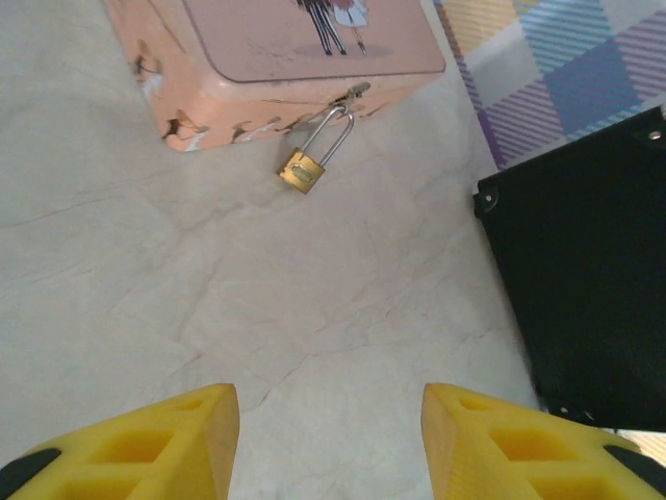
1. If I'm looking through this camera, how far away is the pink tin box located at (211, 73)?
It's about 208 mm away.
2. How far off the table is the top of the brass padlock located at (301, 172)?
It reaches 54 mm.
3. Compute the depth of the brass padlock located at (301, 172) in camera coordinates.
Somewhere near 318 mm.
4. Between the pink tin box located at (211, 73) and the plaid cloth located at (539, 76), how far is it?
approx 520 mm
